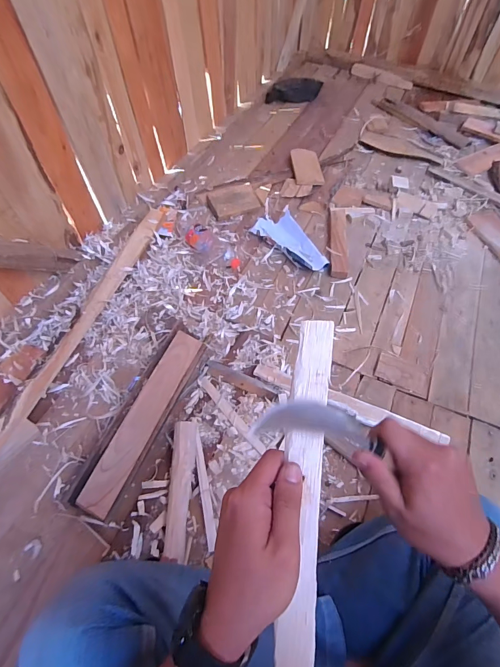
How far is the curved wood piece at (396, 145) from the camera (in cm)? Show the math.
Opposite edges: (359, 137), (443, 158)
True size ≈ 34.8 cm
Size in pixels = √((443 − 359)² + (158 − 137)²) = 87 px
Focal length ≈ 360 px
Depth = focal length × true size / size in pixels = 360 × 34.8 / 87 = 144.0 cm
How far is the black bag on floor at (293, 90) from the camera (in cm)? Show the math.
Opposite edges: (267, 91), (321, 90)
True size ≈ 23.9 cm
Size in pixels = √((321 − 267)² + (91 − 90)²) = 54 px
Depth = focal length × true size / size in pixels = 360 × 23.9 / 54 = 159.3 cm
